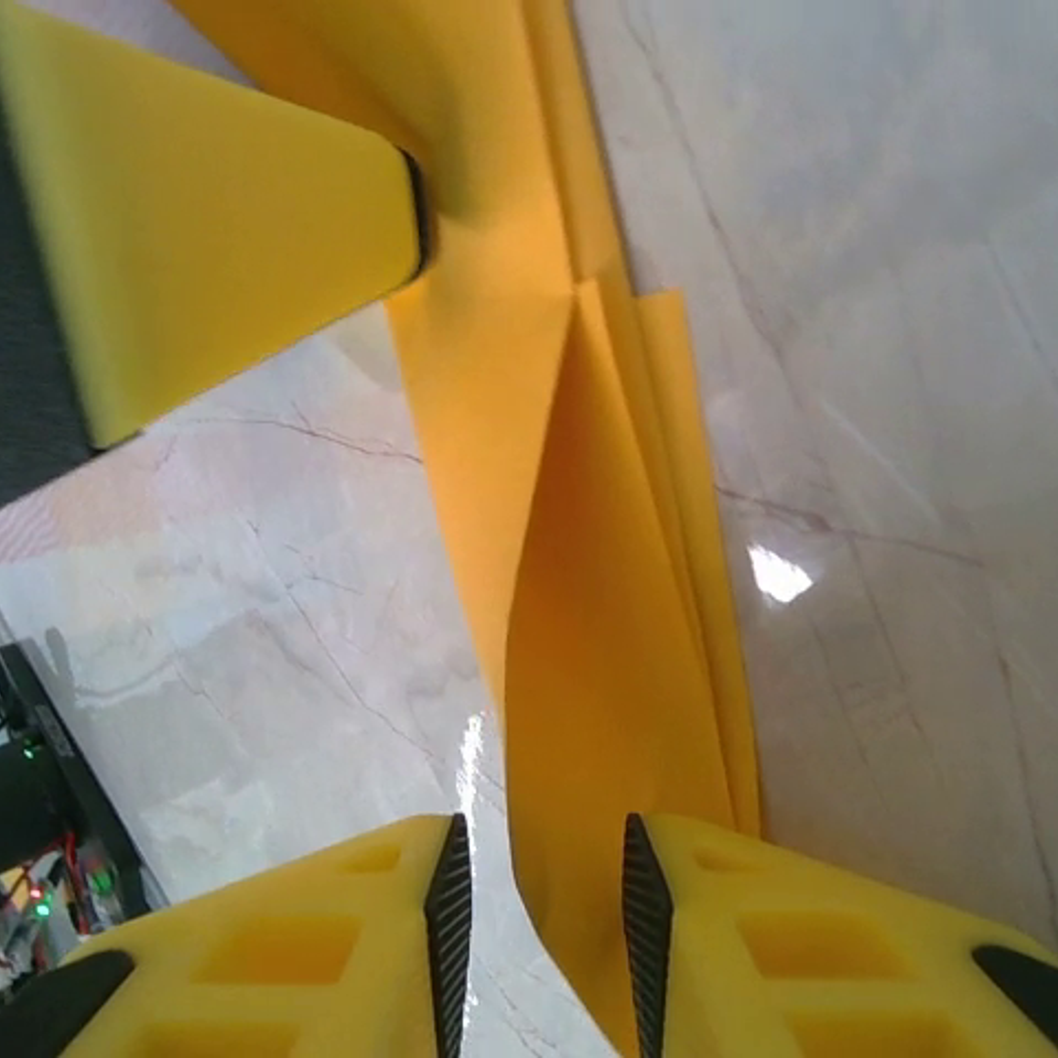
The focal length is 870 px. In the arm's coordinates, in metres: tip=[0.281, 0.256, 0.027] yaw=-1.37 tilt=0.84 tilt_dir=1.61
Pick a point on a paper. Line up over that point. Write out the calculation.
Paper: at (587, 574)
Spot straight below the gripper: (614, 815)
Gap right in the image ≈ -0.007 m
Gap up in the image ≈ 0.028 m
Image right, in the arm's axes = (cos(yaw), sin(yaw)) = (cos(-1.37), sin(-1.37)) = (0.199, -0.980)
Image up, in the arm's axes = (-sin(yaw), cos(yaw)) = (0.980, 0.199)
Move = gap right × image right + gap up × image up = -0.007 × (0.199, -0.980) + 0.028 × (0.980, 0.199) = (0.026, 0.012) m
Goal = tip + move = (0.281, 0.256) + (0.026, 0.012) = (0.307, 0.268) m
Distance to move = √(0.026² + 0.012²) = 0.029 m
Already lined up (within 0.02 m)? 0.029 ≥ 0.02, so no
